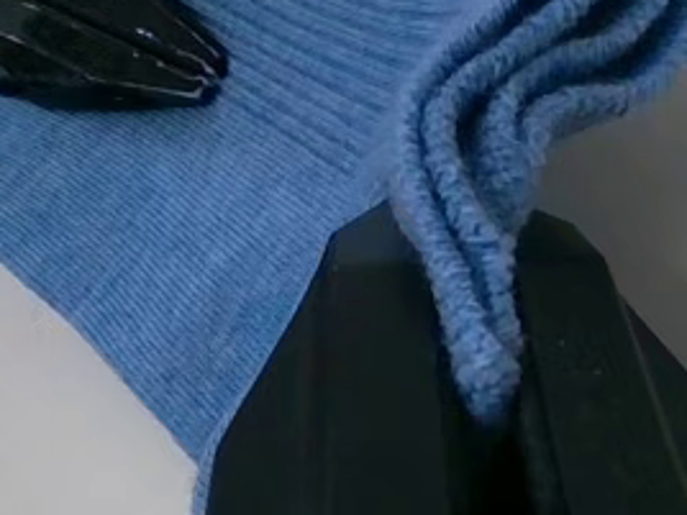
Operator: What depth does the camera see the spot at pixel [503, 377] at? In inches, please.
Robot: Roughly 2.6 inches from the viewpoint.
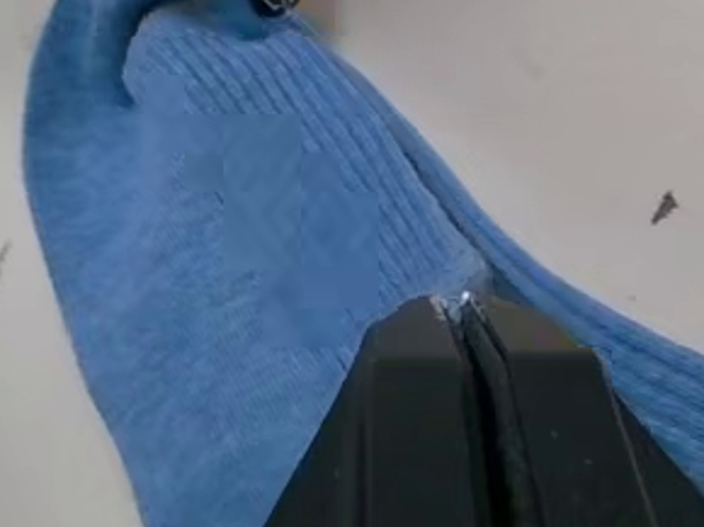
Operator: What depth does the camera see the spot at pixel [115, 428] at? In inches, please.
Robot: Roughly 7.0 inches from the viewpoint.
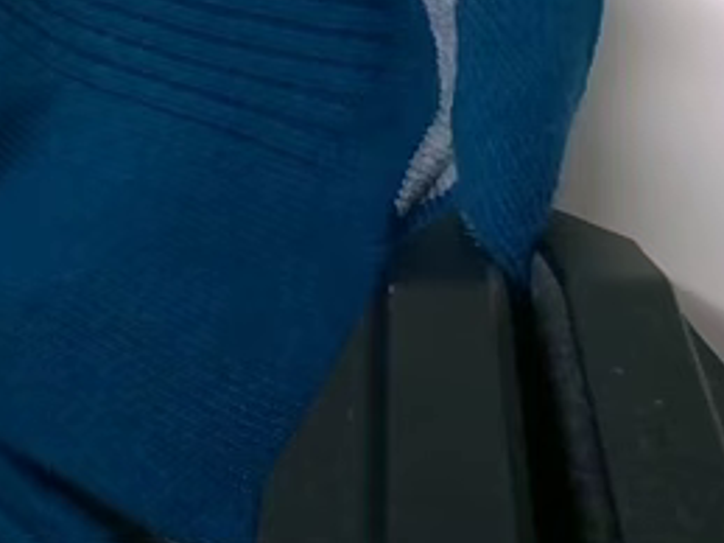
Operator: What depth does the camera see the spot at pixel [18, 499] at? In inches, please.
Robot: Roughly 4.0 inches from the viewpoint.
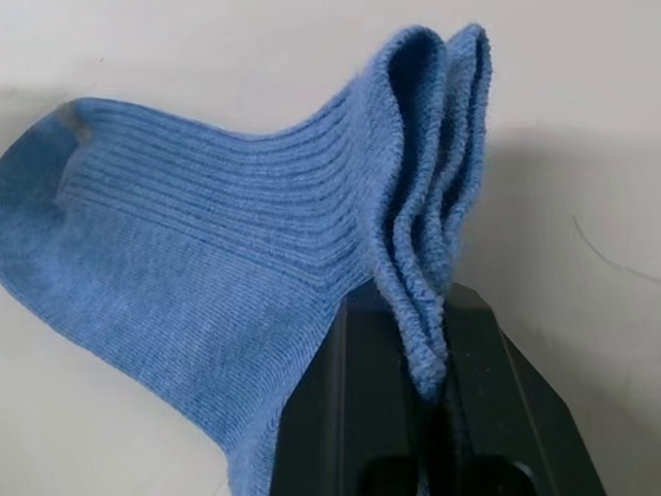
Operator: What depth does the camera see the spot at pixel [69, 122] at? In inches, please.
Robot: Roughly 8.2 inches from the viewpoint.
